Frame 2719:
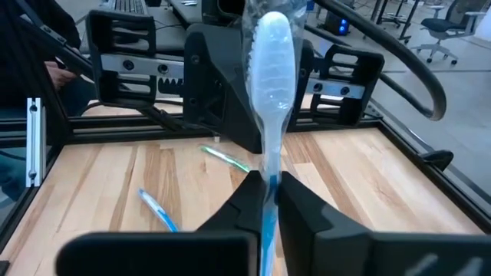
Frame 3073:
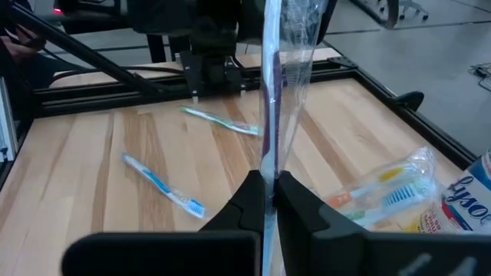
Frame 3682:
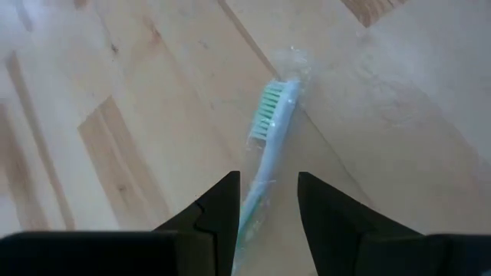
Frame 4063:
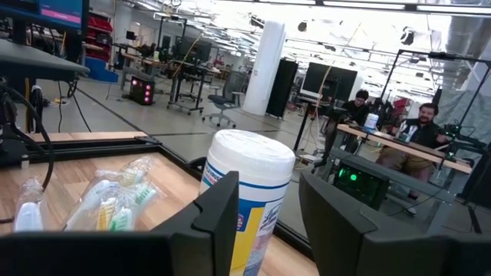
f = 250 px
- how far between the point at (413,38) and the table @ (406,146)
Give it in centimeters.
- 357.1 cm.
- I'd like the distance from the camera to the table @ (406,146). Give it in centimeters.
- 248.4 cm.
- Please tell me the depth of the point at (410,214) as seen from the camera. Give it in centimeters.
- 313.1 cm.
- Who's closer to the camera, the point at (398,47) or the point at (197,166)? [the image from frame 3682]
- The point at (398,47).
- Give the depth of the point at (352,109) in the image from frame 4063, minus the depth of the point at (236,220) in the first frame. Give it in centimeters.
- 319.8 cm.
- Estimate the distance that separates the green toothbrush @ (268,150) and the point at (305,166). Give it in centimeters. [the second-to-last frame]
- 1.9 cm.
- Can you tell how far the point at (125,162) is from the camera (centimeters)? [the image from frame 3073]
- 40.3 cm.
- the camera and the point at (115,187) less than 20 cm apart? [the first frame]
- No.
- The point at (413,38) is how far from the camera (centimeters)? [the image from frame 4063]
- 486.3 cm.
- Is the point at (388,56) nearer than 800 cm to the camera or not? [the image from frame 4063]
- Yes.
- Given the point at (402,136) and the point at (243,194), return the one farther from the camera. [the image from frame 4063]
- The point at (402,136).
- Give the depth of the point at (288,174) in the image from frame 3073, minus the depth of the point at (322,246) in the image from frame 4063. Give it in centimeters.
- 2.0 cm.
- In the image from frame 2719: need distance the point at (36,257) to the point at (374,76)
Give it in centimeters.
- 44.3 cm.
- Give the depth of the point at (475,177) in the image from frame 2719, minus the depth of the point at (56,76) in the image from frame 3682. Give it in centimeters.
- 168.0 cm.
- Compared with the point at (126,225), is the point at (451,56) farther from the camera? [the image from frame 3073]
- Yes.
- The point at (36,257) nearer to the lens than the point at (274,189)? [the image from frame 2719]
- No.
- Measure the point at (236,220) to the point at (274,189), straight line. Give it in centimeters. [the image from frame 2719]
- 3.5 cm.
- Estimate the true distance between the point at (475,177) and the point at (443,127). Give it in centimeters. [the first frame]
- 68.8 cm.
